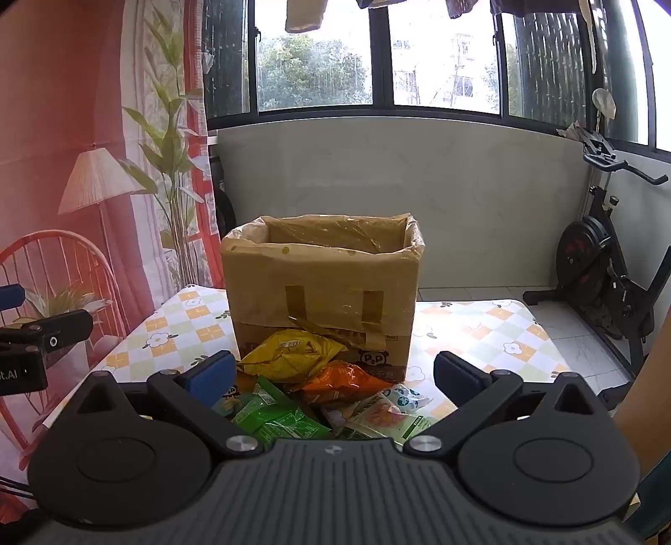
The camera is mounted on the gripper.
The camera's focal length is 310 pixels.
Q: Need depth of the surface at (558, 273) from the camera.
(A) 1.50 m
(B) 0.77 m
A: (A) 1.50 m
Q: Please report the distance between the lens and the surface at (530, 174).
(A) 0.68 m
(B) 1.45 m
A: (B) 1.45 m
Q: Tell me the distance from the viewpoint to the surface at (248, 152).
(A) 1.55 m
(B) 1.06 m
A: (A) 1.55 m
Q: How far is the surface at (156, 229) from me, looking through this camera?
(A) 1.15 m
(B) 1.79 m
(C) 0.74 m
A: (C) 0.74 m
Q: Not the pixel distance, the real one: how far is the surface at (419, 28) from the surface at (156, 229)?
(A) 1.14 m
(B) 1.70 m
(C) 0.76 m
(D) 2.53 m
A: (B) 1.70 m
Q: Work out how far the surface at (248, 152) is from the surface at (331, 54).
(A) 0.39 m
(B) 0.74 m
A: (B) 0.74 m
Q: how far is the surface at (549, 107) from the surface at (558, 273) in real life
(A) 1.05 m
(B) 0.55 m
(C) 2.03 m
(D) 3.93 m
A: (A) 1.05 m
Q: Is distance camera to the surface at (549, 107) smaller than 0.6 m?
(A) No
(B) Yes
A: (A) No
